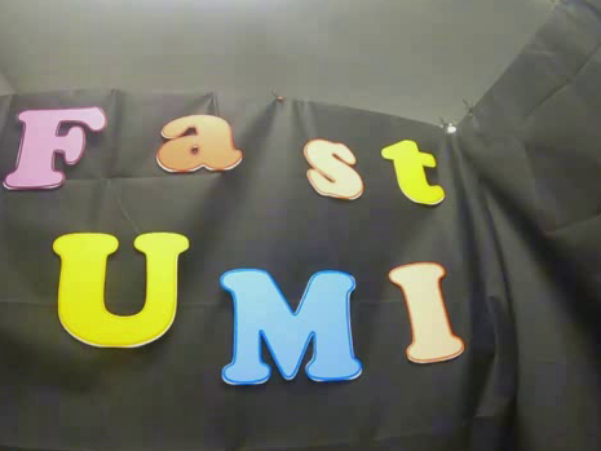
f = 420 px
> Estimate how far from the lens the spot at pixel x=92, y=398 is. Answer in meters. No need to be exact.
0.66 m.
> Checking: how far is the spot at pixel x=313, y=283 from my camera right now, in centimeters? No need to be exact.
92 cm.
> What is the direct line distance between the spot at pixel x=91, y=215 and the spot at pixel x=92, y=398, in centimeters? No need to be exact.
45 cm.
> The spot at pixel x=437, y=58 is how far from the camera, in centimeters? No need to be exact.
201 cm.
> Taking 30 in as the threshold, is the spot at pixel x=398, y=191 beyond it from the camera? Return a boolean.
True
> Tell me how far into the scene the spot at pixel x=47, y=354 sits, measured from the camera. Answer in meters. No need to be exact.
0.67 m.
